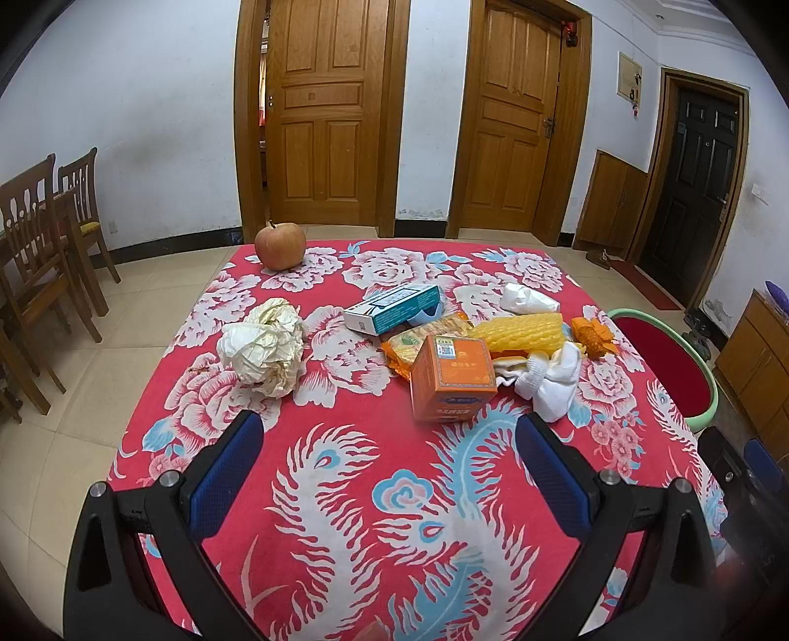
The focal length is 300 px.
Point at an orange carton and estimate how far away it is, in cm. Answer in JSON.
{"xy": [451, 378], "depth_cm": 18.3}
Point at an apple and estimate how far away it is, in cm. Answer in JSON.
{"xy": [279, 245], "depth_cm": 35.6}
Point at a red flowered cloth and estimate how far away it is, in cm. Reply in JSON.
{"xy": [345, 493], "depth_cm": 16.9}
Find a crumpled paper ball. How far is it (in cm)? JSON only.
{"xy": [263, 347], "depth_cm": 19.2}
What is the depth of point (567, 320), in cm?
34.0
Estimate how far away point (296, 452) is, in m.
0.189
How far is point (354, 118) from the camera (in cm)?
158.6
